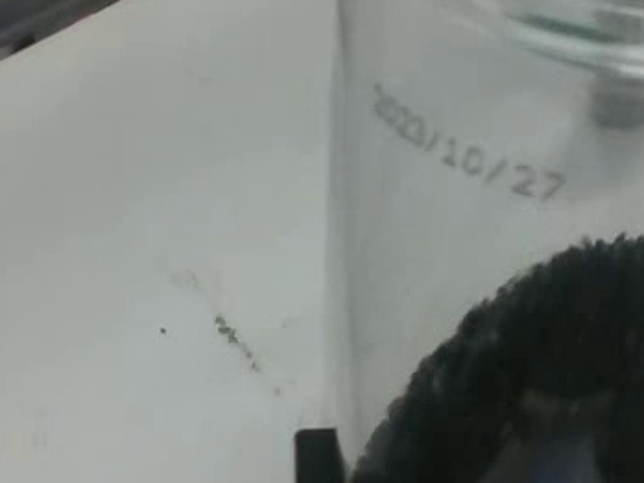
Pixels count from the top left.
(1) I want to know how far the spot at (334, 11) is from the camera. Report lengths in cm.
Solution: Looks like 56.2 centimeters.
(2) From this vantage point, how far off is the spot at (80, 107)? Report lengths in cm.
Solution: The camera is 60.0 centimeters from the spot at (80, 107).
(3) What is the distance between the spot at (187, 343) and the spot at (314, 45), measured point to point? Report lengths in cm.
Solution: Looks like 17.4 centimeters.
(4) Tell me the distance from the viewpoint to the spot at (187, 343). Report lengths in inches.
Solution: Depth: 18.2 inches.
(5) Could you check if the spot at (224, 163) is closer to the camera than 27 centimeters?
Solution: No
